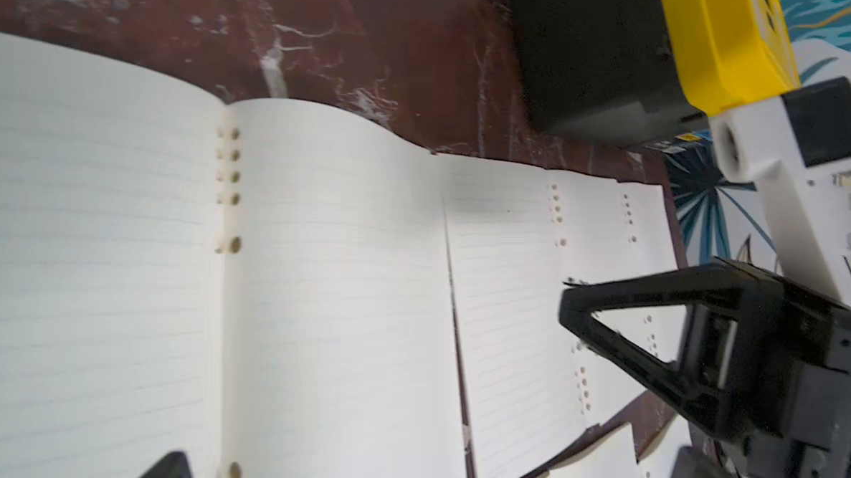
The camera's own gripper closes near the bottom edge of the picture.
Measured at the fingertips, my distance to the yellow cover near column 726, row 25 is 34.7 centimeters.
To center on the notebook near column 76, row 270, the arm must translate left.
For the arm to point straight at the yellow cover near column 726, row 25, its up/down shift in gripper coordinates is 3.6 centimeters up.
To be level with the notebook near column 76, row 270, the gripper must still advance 8.2 centimeters.
